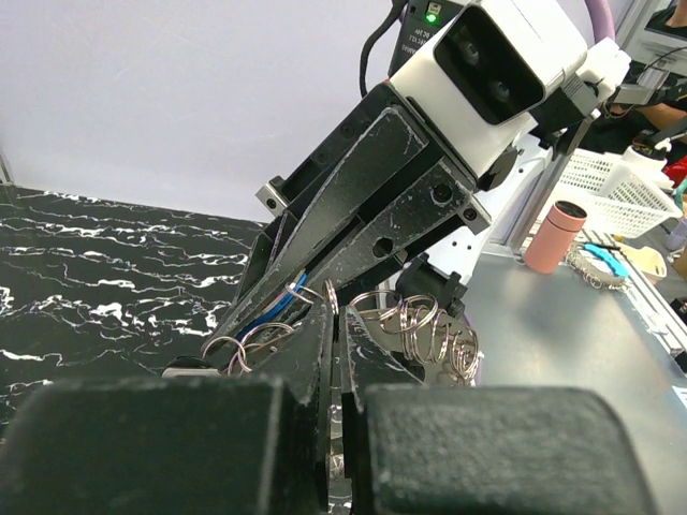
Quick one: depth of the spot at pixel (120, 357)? around 0.52 metres
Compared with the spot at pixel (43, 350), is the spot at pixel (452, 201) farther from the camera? no
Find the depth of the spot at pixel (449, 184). around 0.16 metres
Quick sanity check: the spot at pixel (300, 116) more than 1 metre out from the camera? no
